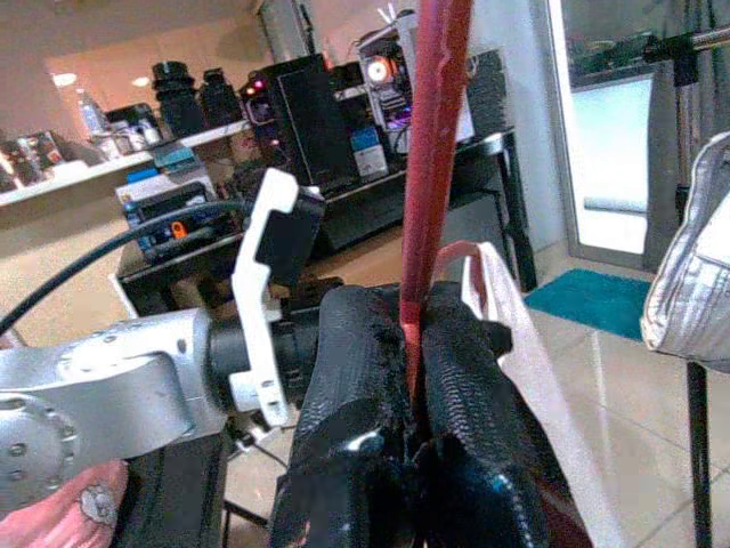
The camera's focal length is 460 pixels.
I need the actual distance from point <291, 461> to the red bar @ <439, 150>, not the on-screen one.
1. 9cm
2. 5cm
2
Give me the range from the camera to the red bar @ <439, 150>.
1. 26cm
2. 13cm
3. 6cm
3
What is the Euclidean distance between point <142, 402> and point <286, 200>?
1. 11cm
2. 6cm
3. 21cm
1
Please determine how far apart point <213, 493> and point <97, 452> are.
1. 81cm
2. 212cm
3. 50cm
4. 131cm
1
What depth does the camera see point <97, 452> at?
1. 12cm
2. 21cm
2
